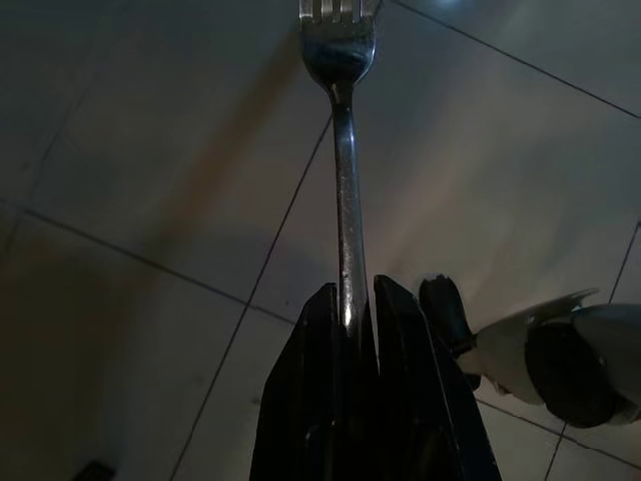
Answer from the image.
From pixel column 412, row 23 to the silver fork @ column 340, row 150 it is 0.64 m.
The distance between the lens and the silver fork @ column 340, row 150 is 0.12 m.
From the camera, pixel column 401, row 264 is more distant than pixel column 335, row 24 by 0.50 m.
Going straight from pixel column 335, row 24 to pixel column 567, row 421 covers 0.34 m.
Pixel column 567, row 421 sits 0.32 m from the camera.
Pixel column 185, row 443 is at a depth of 0.62 m.
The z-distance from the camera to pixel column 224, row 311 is 0.63 m.
